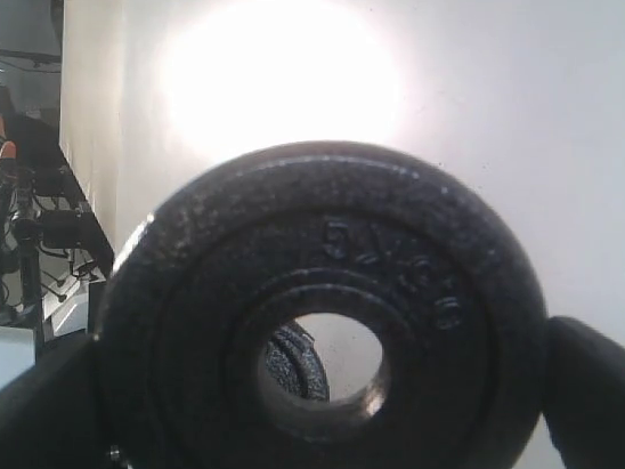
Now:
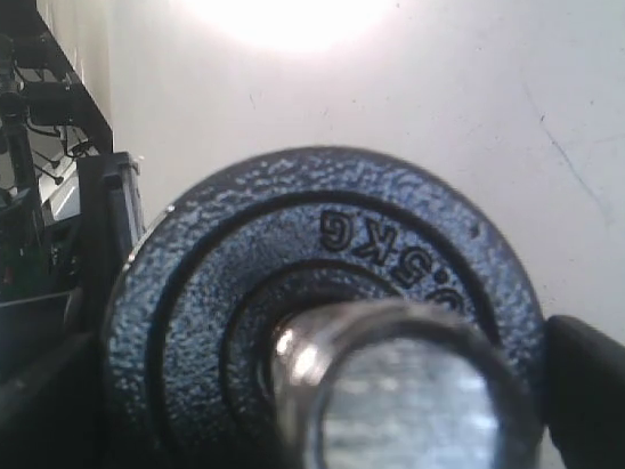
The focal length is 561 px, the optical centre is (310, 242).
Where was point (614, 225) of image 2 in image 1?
hidden
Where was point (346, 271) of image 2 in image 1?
moved
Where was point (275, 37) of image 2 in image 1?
hidden
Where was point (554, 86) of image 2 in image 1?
hidden
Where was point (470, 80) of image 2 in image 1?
hidden
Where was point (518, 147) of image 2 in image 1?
hidden
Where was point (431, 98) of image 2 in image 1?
hidden
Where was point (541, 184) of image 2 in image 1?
hidden
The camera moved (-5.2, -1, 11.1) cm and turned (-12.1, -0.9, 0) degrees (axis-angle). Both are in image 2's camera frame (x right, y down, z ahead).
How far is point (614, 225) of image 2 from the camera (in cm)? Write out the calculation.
Same point in image 1: hidden, so can't triangulate
Estimated depth: about 18.9 cm
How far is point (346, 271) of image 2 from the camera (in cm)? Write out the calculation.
Same point in image 1: it moved, so can't triangulate
Estimated depth: about 9.4 cm
